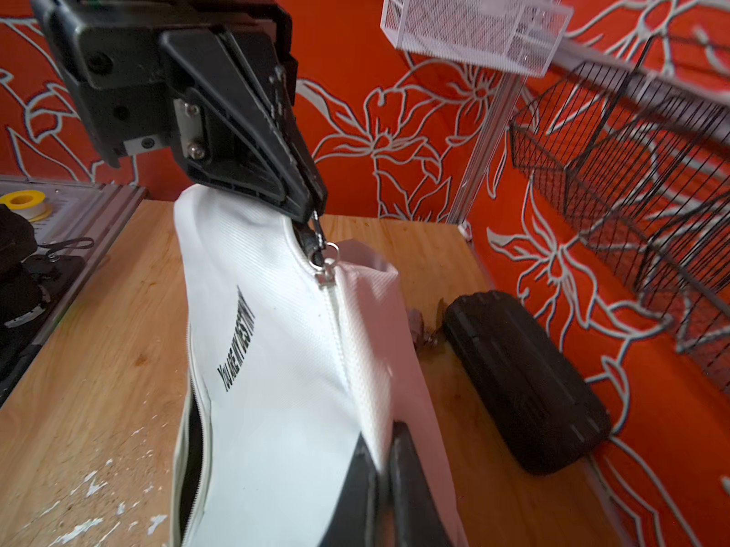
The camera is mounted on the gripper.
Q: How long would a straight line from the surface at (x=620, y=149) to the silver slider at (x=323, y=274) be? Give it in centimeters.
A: 48.5 centimeters
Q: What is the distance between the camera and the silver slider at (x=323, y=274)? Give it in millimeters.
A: 118 millimeters
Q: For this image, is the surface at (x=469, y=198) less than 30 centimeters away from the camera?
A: no
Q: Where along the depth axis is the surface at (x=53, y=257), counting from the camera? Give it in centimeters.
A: 50.8 centimeters
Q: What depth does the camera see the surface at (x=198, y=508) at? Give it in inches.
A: 9.6 inches
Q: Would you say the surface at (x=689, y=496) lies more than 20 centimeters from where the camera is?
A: yes
